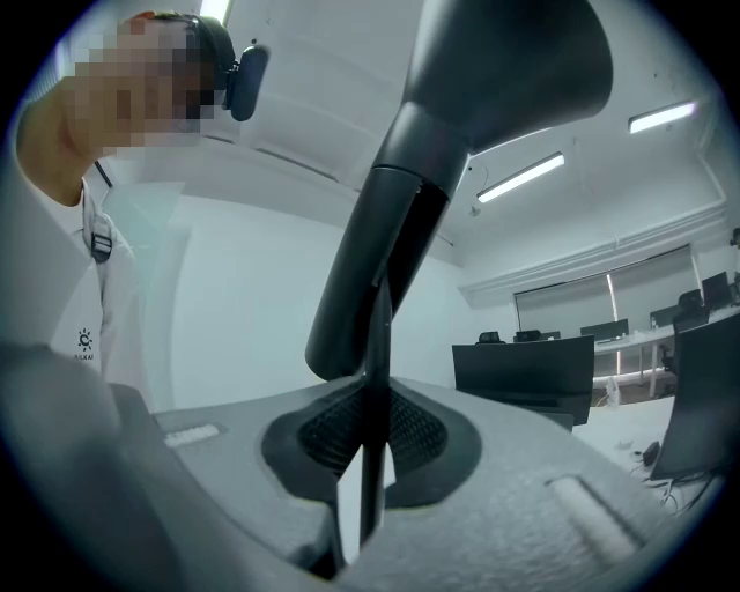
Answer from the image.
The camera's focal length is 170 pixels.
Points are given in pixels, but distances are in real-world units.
need distance the spot at [488, 345] to the spot at [510, 326]
=> 3.02 m
I'd like to know which is nearer the camera: the spot at [427, 350] or the spot at [364, 285].
=> the spot at [364, 285]
please estimate depth for the spot at [510, 326]
=> 2.80 m
Estimate the distance from the camera to the spot at [243, 276].
=> 1.37 m
Work out how far the spot at [433, 164] is from the camera's viewpoint.
=> 0.09 m
